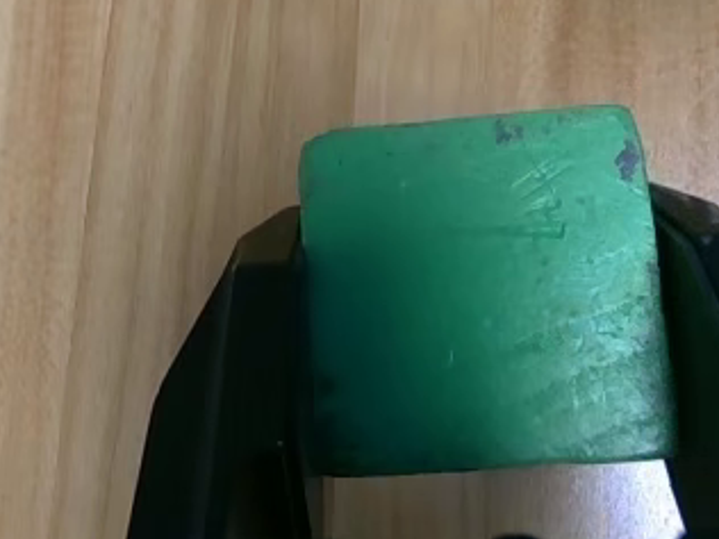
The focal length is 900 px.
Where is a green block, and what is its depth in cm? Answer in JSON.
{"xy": [483, 260], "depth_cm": 10.9}
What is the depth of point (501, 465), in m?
0.104
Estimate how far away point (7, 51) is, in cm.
21.1
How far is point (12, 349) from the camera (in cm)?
19.5
